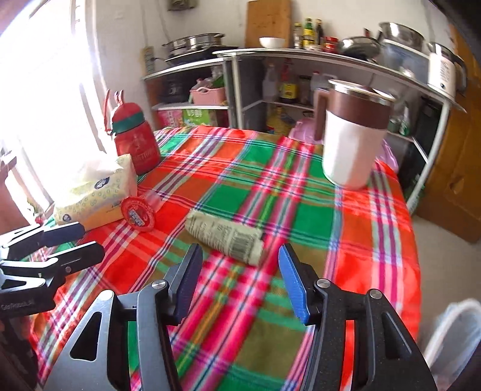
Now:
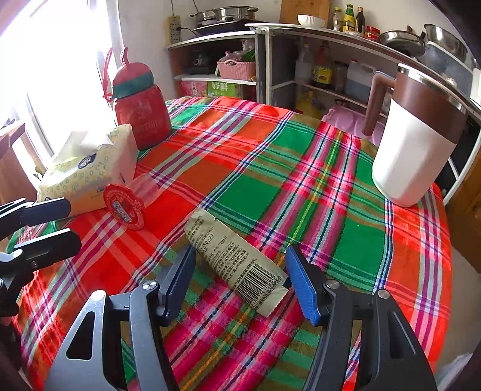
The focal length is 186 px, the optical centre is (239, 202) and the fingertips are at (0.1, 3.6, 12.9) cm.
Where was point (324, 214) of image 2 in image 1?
[284, 203]
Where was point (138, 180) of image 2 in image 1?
[145, 195]
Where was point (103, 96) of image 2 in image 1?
[105, 131]
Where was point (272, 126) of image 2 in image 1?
[240, 146]
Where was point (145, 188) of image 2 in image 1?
[151, 200]
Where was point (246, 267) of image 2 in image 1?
[232, 236]
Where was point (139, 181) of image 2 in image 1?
[146, 195]
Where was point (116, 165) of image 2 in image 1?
[126, 185]
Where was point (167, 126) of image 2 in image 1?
[158, 154]
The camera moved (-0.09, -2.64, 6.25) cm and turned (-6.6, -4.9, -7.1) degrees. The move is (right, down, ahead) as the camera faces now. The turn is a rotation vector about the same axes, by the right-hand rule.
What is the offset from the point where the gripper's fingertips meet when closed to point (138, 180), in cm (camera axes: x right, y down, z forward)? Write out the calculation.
Same point in image 1: (145, 195)
Lens distortion: large, but it has little effect on this depth
Without the rotation = (145, 195) rotated by (6.6, 4.9, 7.1) degrees = (166, 164)
Shift in x = 166 − 138 = 28 px
Pixels from centre = 166 − 239 = -73 px
Depth = (focal length × move right − pixels from centre × move ahead) / shift = (186 × (-0.09) − (-73) × 6.25) / 28 = (-16.74 − (-456.25)) / 28 = 439.51 / 28 = 15.7 cm
Right of the camera ≈ -9.6 cm
Down from the camera ≈ -2.1 cm
Offset = (right, down, depth) − fingertips = (-9.6, -2.1, 15.7) − (0.1, 3.6, 12.9) = (-9.7, -5.7, 2.8) cm
Would closing now pinch that exact spot? no
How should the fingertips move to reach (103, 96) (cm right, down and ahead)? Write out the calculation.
Same point in image 1: (105, 131)
Lens distortion: too large to triangulate
Depth ≈ 17.2 cm
Right of the camera ≈ -18.6 cm
Down from the camera ≈ -14.5 cm
Offset = (right, down, depth) − fingertips = (-18.6, -14.5, 17.2) − (0.1, 3.6, 12.9) = (-18.7, -18.1, 4.3) cm
Would closing now pinch that exact spot? no
